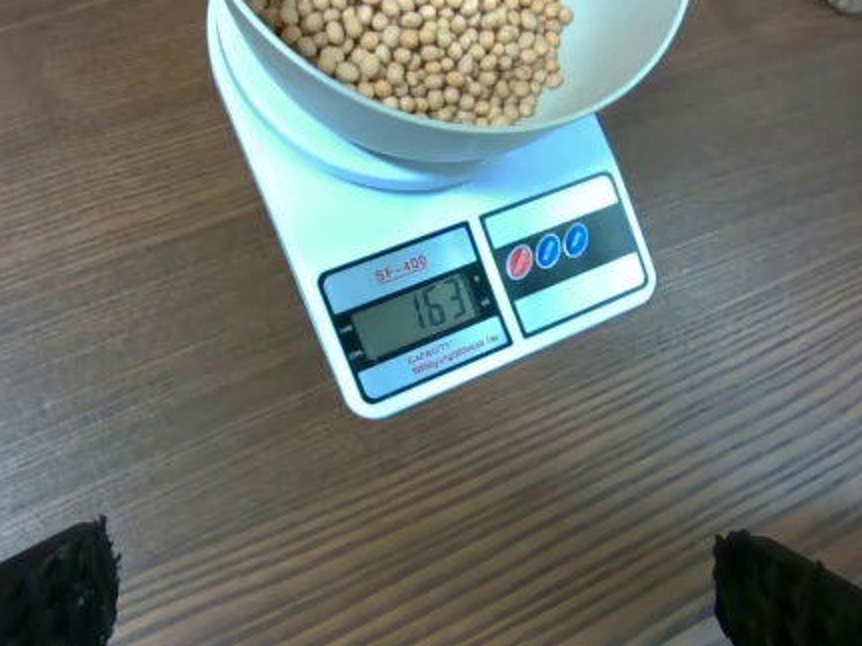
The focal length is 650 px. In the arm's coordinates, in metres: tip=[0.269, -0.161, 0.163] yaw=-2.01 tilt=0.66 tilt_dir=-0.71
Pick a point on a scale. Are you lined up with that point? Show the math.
Scale: at (451, 301)
Where the gripper would land, going straight down: (340, 491)
Offset right in the image ≈ 0.041 m
Offset up in the image ≈ 0.077 m
Image right, in the arm's axes = (cos(yaw), sin(yaw)) = (cos(-2.01), sin(-2.01)) = (-0.425, -0.905)
Image up, in the arm's axes = (-sin(yaw), cos(yaw)) = (0.905, -0.425)
Move = offset right · image right + offset up · image up = 0.041 · (-0.425, -0.905) + 0.077 · (0.905, -0.425) = (0.052, -0.070) m
Target = tip + move = (0.269, -0.161) + (0.052, -0.070) = (0.321, -0.231) m
Distance to move = √(0.052² + (-0.070)²) = 0.087 m
Lined up (within 0.02 m)? 0.087 ≥ 0.02, so no
